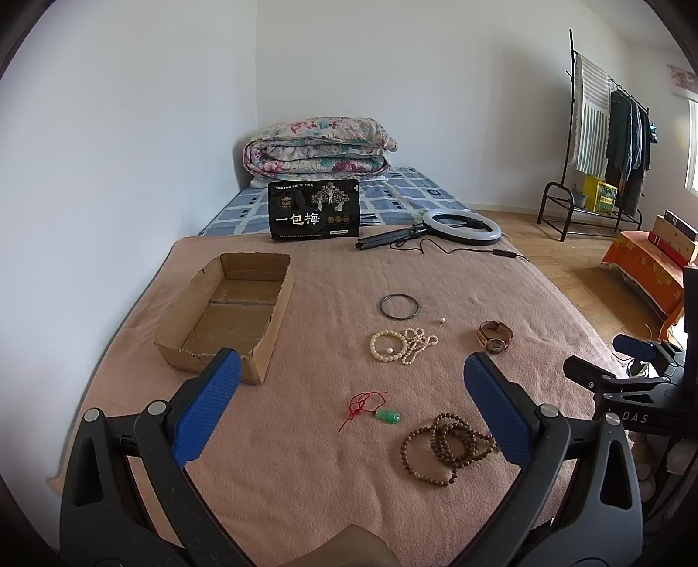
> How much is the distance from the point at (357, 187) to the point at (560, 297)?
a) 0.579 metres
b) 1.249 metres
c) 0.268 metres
a) 0.579 metres
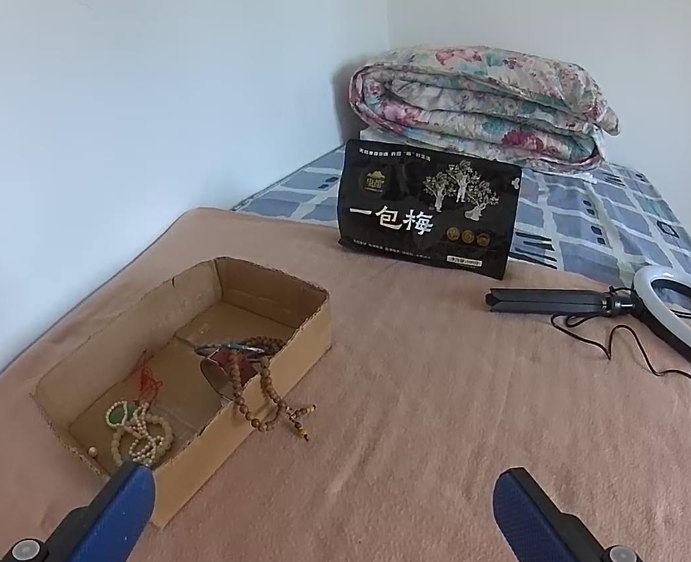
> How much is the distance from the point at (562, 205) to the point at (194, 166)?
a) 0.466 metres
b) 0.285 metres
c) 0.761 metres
c) 0.761 metres
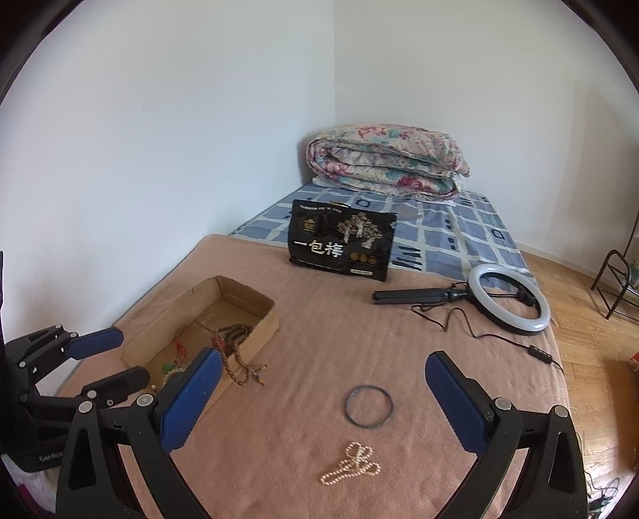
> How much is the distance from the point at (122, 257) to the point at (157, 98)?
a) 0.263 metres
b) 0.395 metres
b) 0.395 metres
